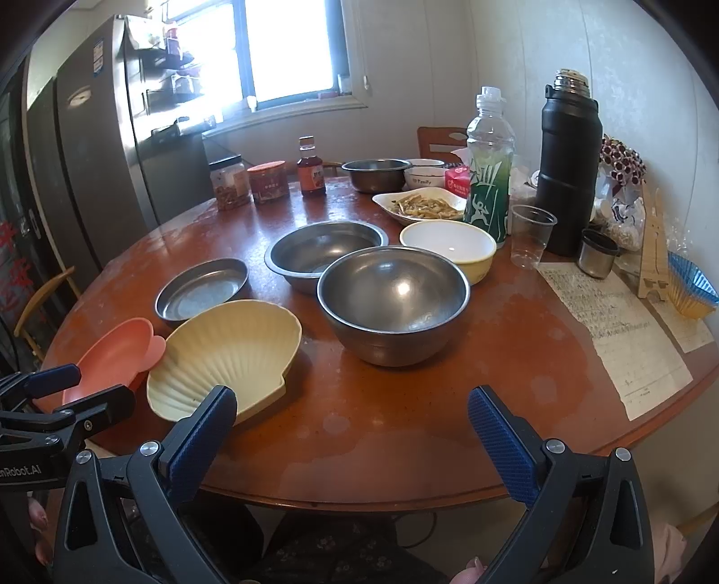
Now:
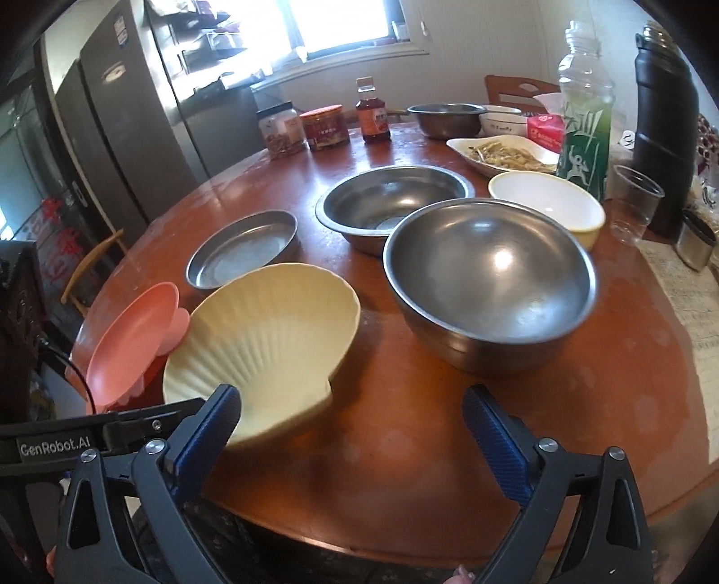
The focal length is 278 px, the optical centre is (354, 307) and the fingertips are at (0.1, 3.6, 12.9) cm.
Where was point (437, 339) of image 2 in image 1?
[361, 342]
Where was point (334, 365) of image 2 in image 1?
[285, 367]
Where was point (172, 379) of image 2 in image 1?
[154, 390]
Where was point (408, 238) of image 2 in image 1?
[335, 277]
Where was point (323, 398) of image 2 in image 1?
[278, 388]
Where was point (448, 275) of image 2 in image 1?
[363, 301]
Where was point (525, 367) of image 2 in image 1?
[419, 356]
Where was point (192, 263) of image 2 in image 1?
[159, 300]
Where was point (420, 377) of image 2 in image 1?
[349, 376]
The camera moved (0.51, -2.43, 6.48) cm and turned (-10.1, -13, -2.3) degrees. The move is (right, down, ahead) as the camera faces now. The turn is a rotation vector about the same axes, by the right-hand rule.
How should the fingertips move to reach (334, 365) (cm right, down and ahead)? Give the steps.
Same point in image 1: (285, 367)
Lens distortion: small
Corrected for the turn = (285, 367) rotated by (10.1, 13, 2.3) degrees = (349, 314)
Shift in y = 314 - 365 = -51 px
Pixels from centre = 314 - 307 = 7 px
Depth = (focal length · move down - pixels from centre · move ahead) / shift = (278 · (-2.43) - 7 · 6.48) / (-51) = (-675.54 - 45.36) / (-51) = -720.9 / (-51) = 14.1 cm
Right of the camera = (x - centre x) · depth / focal length = (334 - 354) · 14.1 / 278 = -1.0 cm
Down from the camera = (y - centre y) · depth / focal length = (365 - 307) · 14.1 / 278 = 2.9 cm
From the fingertips = (right, down, depth) - fingertips = (-1.0, 2.9, 14.1) - (0.1, 3.6, 12.9) = (-1.1, -0.7, 1.2) cm
Is that point where the fingertips would close? maybe
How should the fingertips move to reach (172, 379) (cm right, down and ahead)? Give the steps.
Same point in image 1: (154, 390)
Lens distortion: too large to triangulate
Depth ≈ 17.0 cm
Right of the camera ≈ -13.6 cm
Down from the camera ≈ 5.4 cm
From the fingertips = (right, down, depth) - fingertips = (-13.6, 5.4, 17.0) - (0.1, 3.6, 12.9) = (-13.7, 1.8, 4.1) cm
Is that point where the fingertips would close? no
